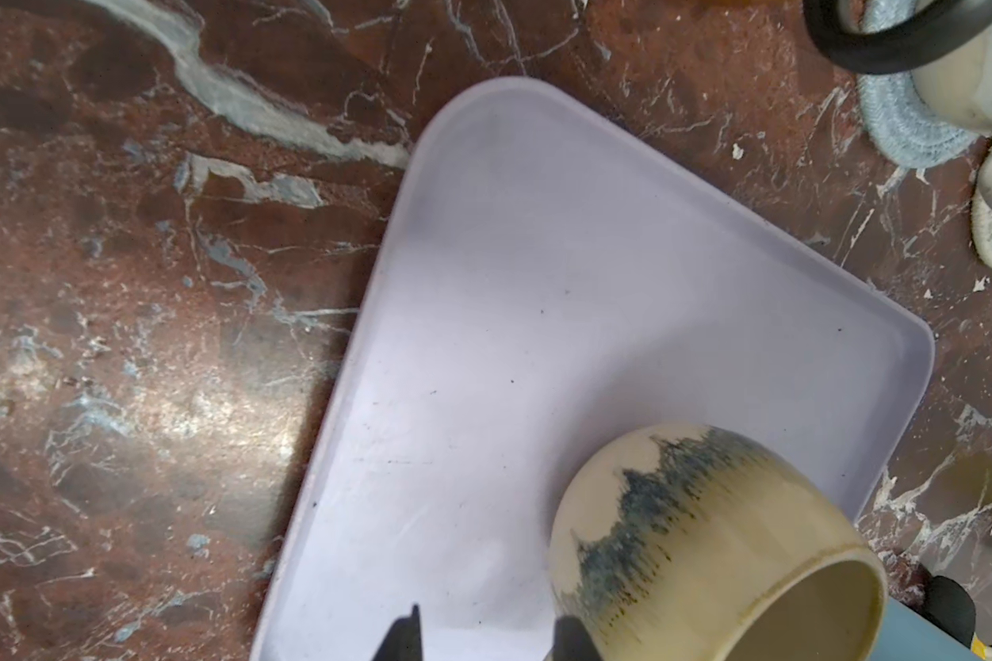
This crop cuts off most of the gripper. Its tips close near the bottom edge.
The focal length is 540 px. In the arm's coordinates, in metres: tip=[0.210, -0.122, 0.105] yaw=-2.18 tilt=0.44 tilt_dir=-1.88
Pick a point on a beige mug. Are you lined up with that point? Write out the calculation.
Beige mug: at (720, 580)
Where the gripper would land: (361, 413)
Error right in the image: about 0.080 m
Error up in the image: about -0.029 m
Image right, in the arm's axes = (cos(yaw), sin(yaw)) = (cos(-2.18), sin(-2.18)) = (-0.572, -0.820)
Image up, in the arm's axes = (-sin(yaw), cos(yaw)) = (0.820, -0.572)
Move = error right * image right + error up * image up = 0.080 * (-0.572, -0.820) + (-0.029) * (0.820, -0.572) = (-0.070, -0.049) m
Goal = tip + move = (0.210, -0.122) + (-0.070, -0.049) = (0.140, -0.171) m
Distance to move = sqrt((-0.070)^2 + (-0.049)^2) = 0.085 m
Lined up (within 0.02 m)? 0.085 >= 0.02, so no
